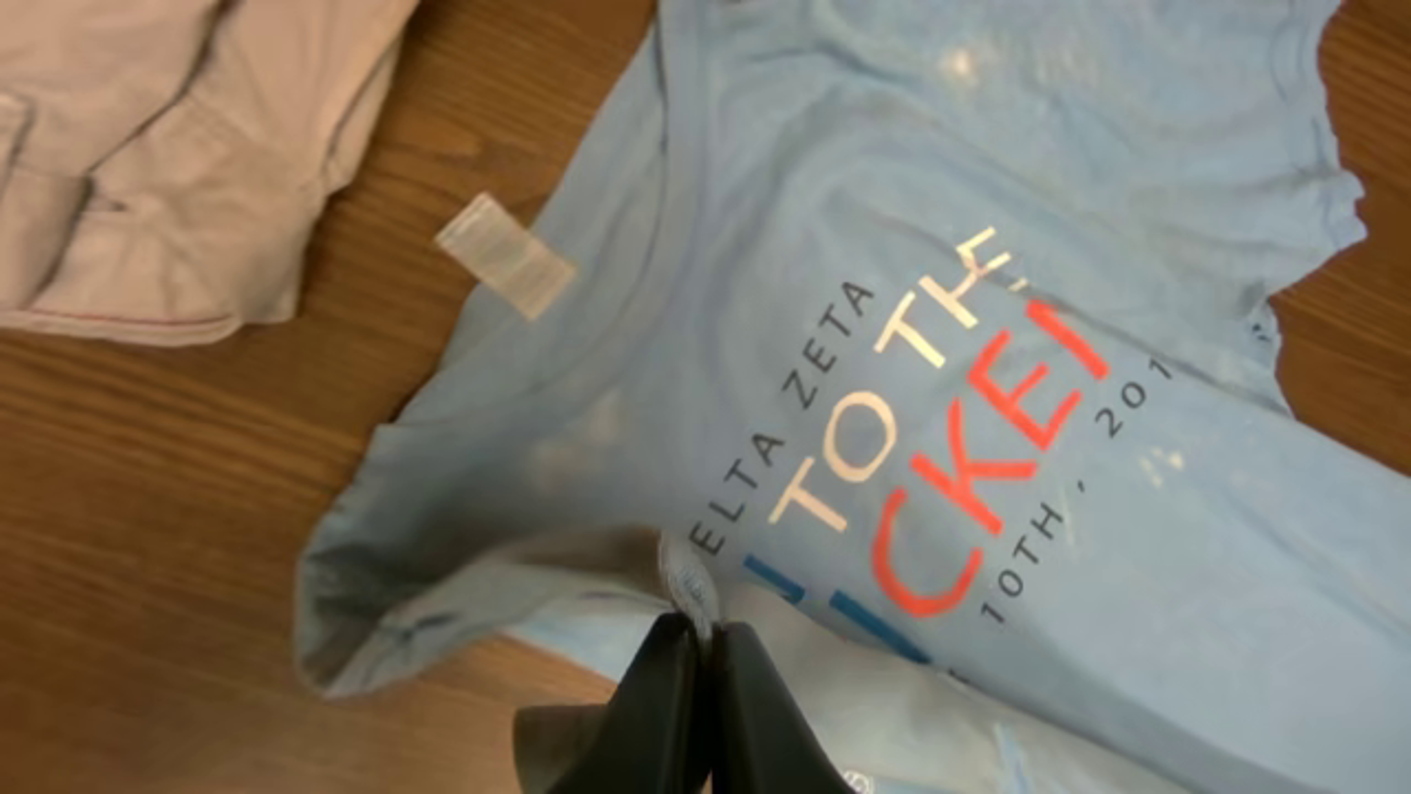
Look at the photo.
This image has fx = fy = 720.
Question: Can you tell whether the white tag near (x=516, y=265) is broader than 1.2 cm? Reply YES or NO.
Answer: YES

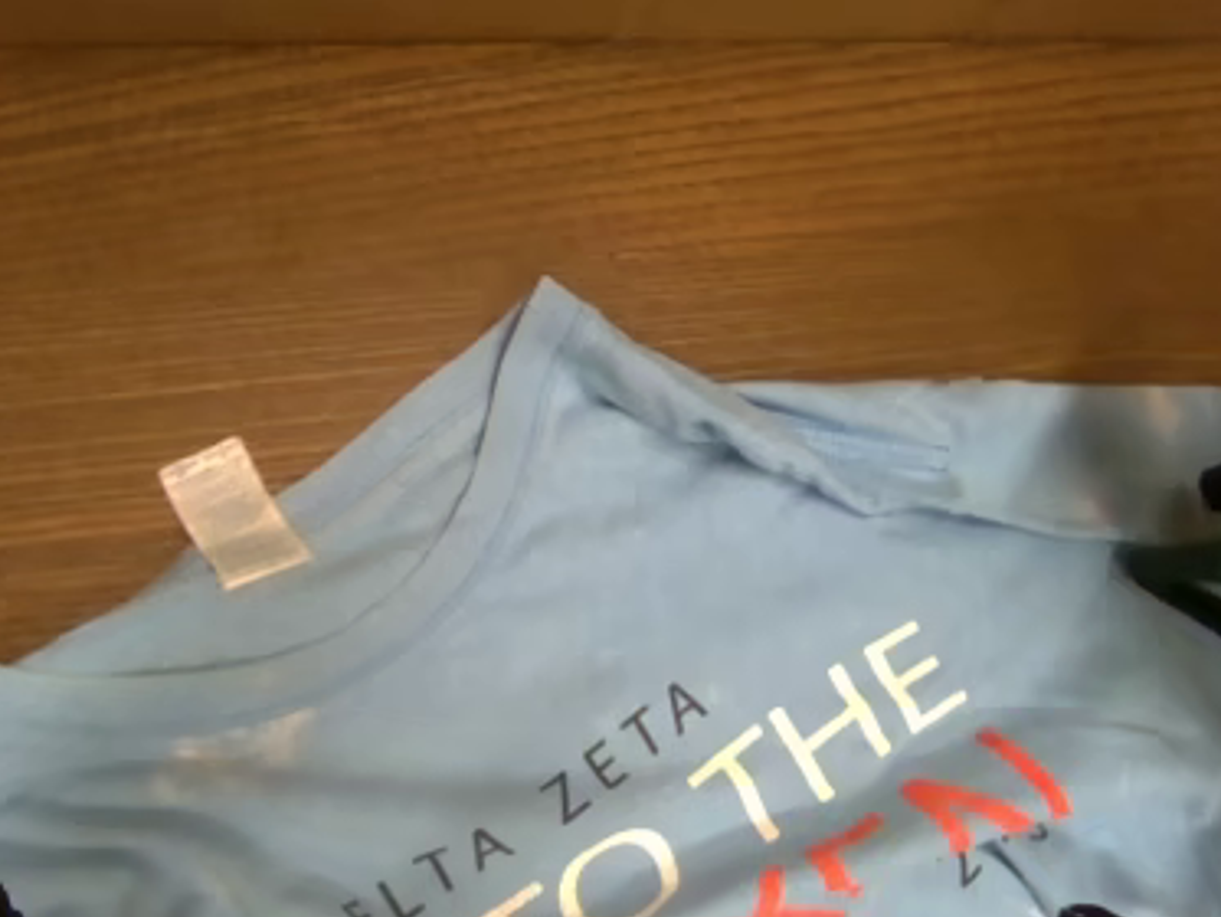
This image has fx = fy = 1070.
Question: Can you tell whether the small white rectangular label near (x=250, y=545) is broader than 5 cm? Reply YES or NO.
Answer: NO

